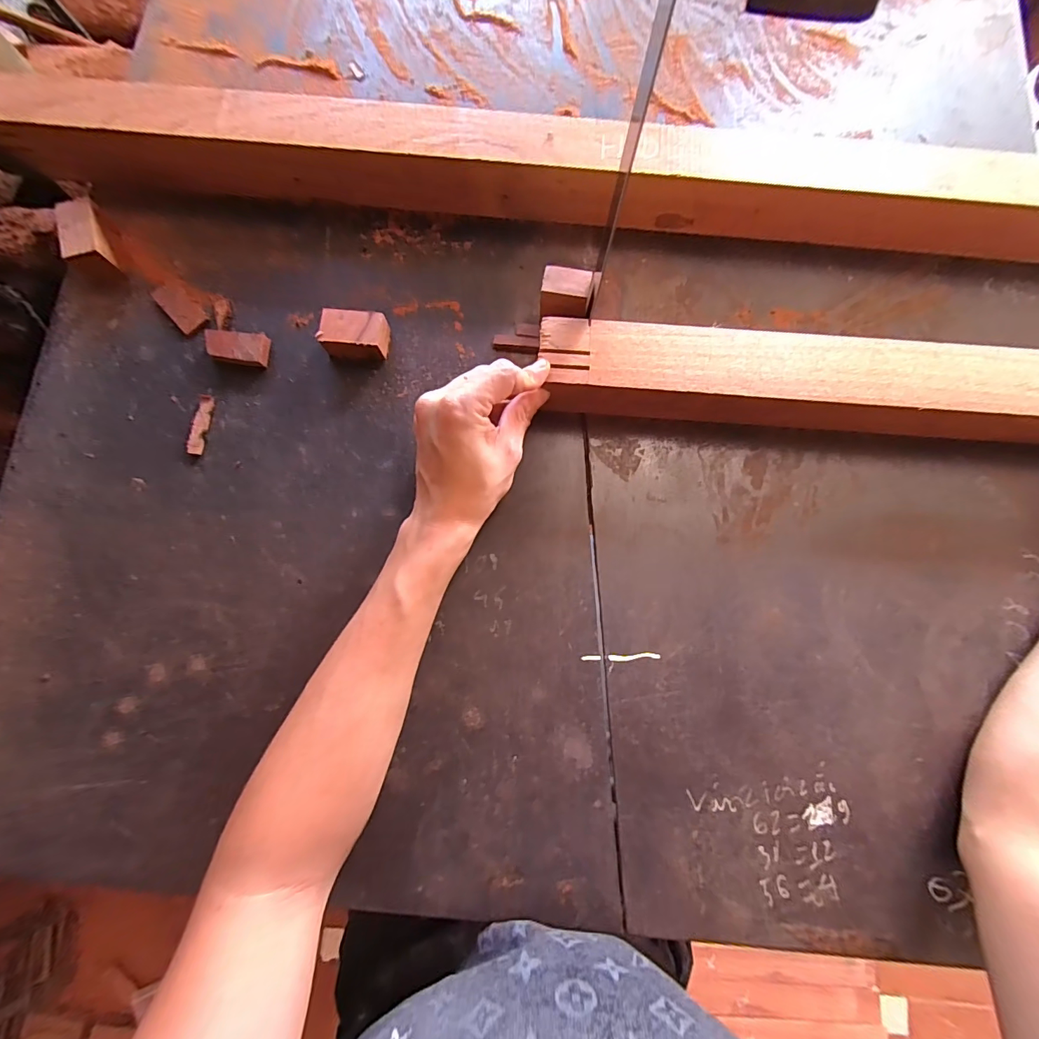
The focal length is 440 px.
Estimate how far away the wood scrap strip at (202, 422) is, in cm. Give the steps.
Edge pixels: (208, 395), (192, 457)
Physical span: about 5.3 cm
Apparent span = sqrt((208 - 192)^2 + (457 - 395)^2) = 64 px
Depth = focal length * physical span / apparent span = 440 * 5.3 / 64 = 36.4 cm
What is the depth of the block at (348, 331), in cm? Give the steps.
Edge pixels: (315, 334), (390, 334)
Physical span: about 6.2 cm
Apparent span = 390 - 315 = 75 px
Depth = focal length * physical span / apparent span = 440 * 6.2 / 75 = 36.4 cm
